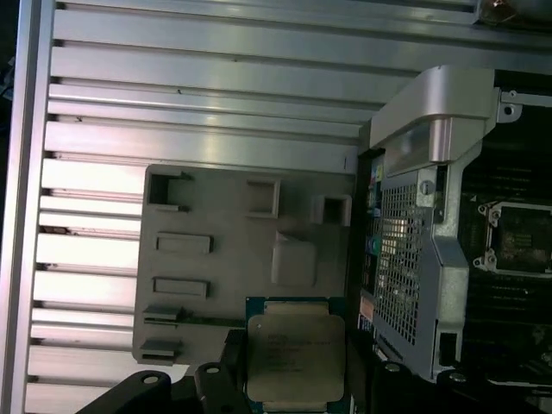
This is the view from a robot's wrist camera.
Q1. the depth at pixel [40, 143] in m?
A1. approx. 0.357m

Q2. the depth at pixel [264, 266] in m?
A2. approx. 0.358m

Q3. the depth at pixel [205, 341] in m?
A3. approx. 0.355m

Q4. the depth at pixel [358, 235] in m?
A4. approx. 0.352m

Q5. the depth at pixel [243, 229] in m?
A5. approx. 0.356m

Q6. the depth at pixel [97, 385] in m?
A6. approx. 0.360m

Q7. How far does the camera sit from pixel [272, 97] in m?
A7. approx. 0.365m

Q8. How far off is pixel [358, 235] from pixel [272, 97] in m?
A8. approx. 0.171m

